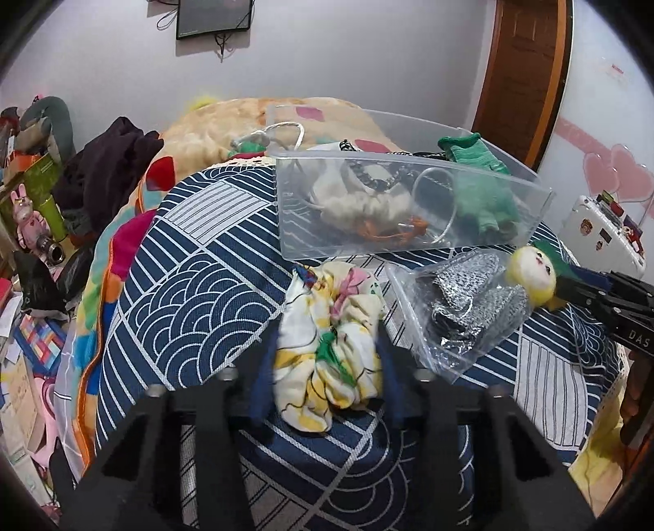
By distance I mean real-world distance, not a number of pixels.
Prompt: Calculate the distance from pixel (372, 59) to pixel (412, 163). A rough figure will do. Say it as you would aloud.
Response: One thousand six hundred eighty-one millimetres

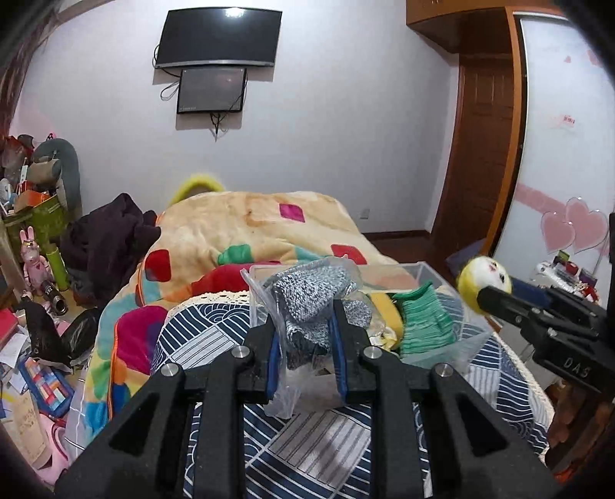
Prompt: Calculate the distance from pixel (480, 180) to pixel (415, 387). A rough figure will do. Say it as you would aloud.
Response: Two thousand one hundred seventy-eight millimetres

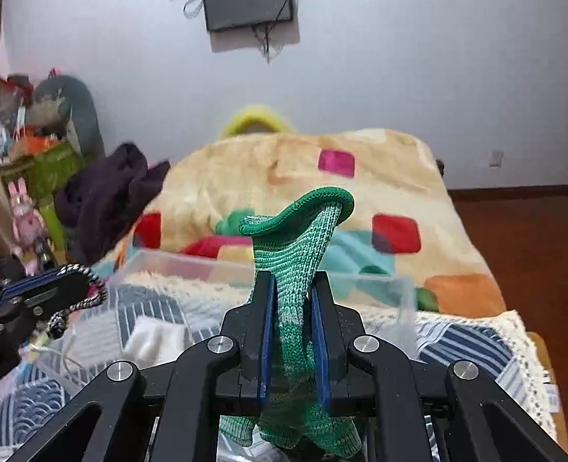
Prompt: Calculate the distance from pixel (316, 216) to pixel (546, 234). A rough figure will do. Say it as you would aloud.
Response: One thousand seven hundred twenty-nine millimetres

